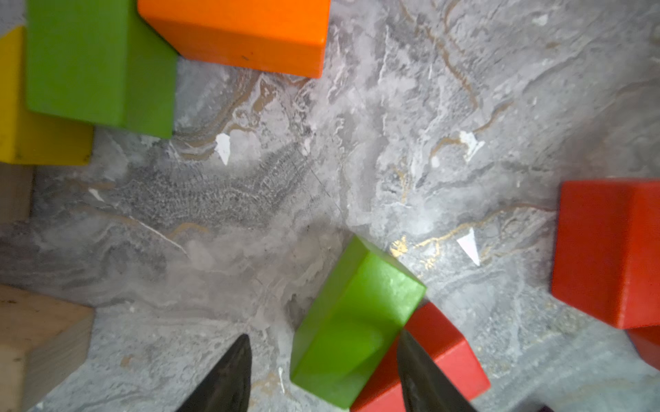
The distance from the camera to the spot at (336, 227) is 4.4 inches.
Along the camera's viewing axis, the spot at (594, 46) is 4.3 inches out.
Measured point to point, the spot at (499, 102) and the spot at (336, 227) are 3.7 inches apart.
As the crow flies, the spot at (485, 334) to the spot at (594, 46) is 5.6 inches.
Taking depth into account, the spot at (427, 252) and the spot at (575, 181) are 3.1 inches apart.
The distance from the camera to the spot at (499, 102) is 4.3 inches.
